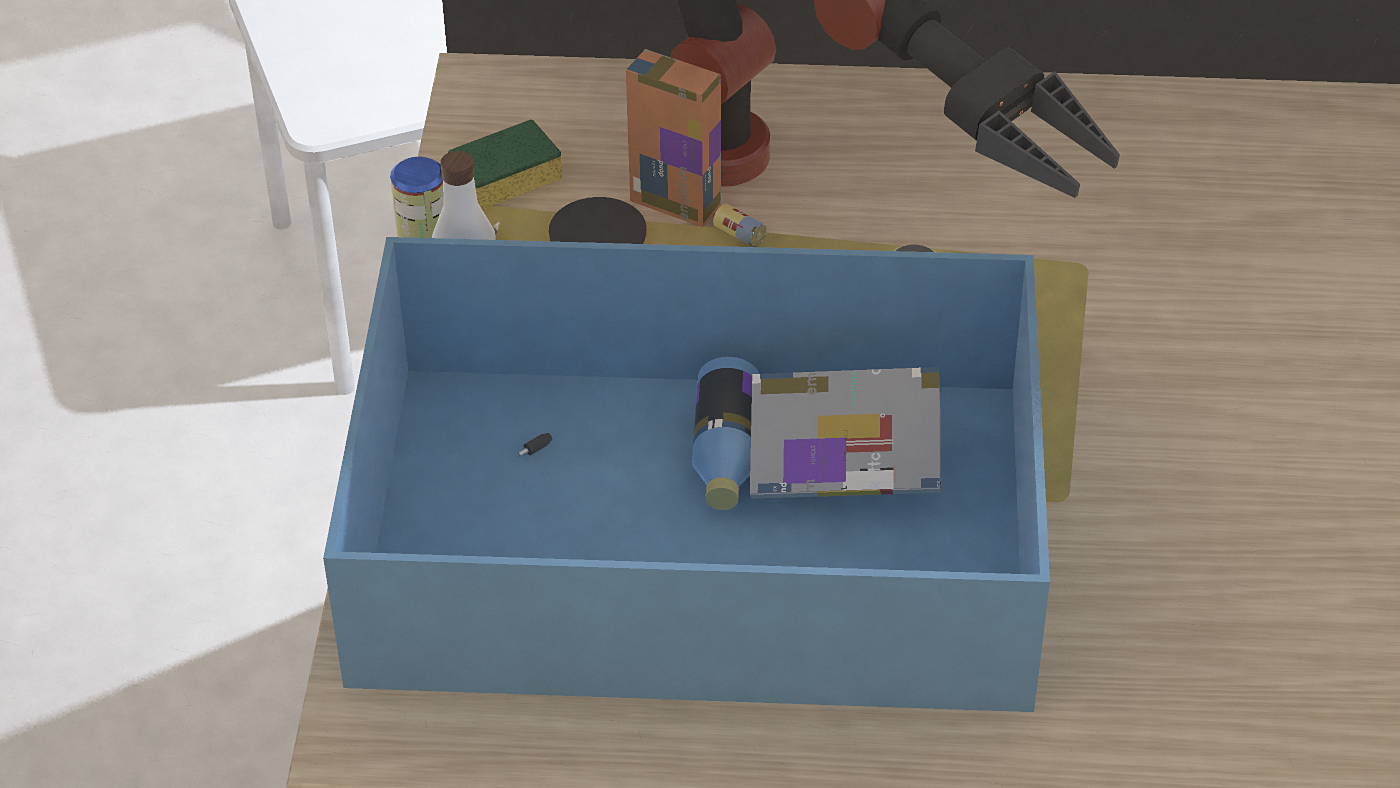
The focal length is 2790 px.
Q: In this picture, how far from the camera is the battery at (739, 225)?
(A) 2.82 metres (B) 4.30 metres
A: (A)
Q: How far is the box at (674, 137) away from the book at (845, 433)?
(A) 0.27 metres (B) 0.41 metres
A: (B)
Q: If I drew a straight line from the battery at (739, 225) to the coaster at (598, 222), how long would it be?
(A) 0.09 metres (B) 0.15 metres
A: (B)
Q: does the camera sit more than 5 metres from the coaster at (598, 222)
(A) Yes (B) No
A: (B)
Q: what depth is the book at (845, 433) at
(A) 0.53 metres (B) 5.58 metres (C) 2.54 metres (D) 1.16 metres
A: (C)
